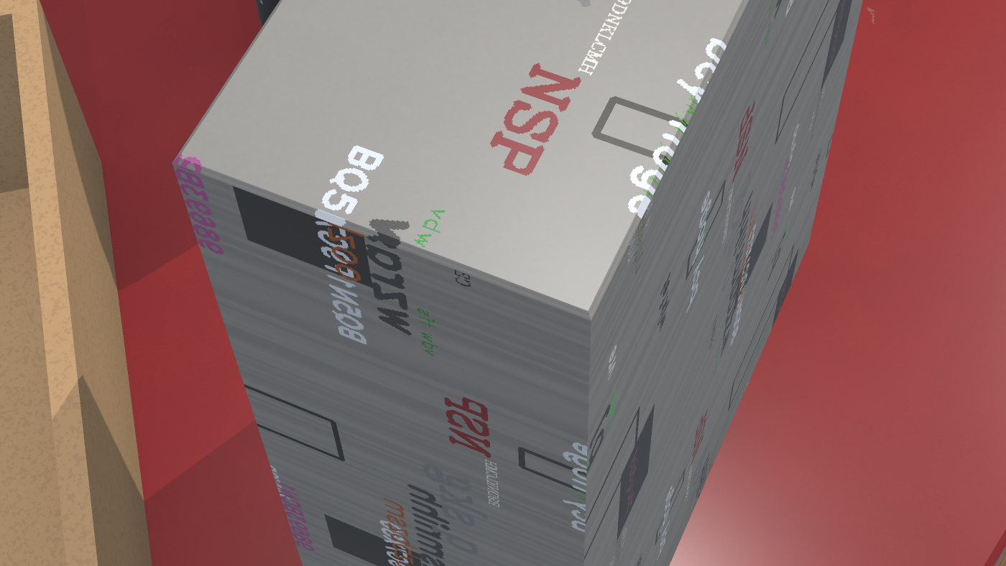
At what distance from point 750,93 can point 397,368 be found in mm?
75

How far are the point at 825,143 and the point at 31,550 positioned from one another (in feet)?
0.72

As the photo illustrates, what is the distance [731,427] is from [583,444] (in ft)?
0.66

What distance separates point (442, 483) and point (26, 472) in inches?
7.55

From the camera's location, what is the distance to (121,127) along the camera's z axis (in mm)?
517

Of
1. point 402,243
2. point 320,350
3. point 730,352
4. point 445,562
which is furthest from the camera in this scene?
point 730,352

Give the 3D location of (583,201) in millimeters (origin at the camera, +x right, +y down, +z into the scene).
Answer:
(11, -11, 243)

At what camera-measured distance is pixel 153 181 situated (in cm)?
50.7

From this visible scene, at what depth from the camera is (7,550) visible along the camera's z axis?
447 millimetres

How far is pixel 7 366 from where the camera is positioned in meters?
0.47

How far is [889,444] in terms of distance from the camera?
1.505ft

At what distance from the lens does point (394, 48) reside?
257 millimetres

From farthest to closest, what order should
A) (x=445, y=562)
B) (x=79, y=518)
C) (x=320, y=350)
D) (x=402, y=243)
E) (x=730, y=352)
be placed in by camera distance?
1. (x=730, y=352)
2. (x=79, y=518)
3. (x=445, y=562)
4. (x=320, y=350)
5. (x=402, y=243)

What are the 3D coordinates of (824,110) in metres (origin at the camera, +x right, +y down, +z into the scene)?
(0.073, -0.039, 0.408)

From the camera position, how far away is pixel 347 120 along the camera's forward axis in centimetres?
25.1

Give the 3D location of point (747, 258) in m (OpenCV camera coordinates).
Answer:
(0.051, -0.005, 0.370)

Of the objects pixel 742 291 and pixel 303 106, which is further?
pixel 742 291

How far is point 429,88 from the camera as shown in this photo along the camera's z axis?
0.830ft

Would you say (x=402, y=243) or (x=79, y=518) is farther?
(x=79, y=518)

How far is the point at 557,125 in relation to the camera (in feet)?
0.82

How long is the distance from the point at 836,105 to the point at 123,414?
0.632ft

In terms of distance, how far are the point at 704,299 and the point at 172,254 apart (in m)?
0.21

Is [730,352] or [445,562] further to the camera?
[730,352]
